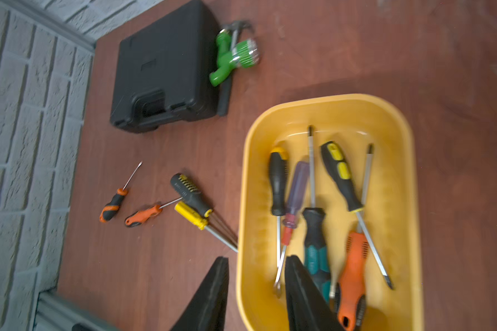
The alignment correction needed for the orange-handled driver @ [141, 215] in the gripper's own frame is 22.8 centimetres to the left and 16.4 centimetres down.
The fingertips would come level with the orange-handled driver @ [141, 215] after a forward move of 21.8 centimetres.
